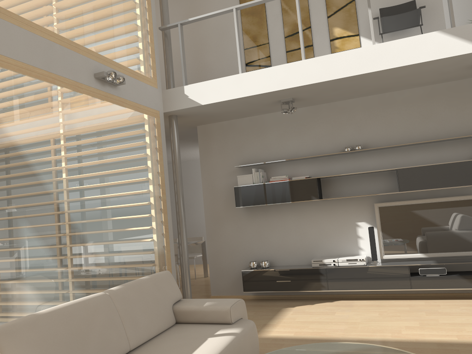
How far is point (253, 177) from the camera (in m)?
5.954
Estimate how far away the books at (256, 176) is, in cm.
596.2
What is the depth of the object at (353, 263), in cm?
542.3
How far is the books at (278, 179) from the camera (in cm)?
580.3
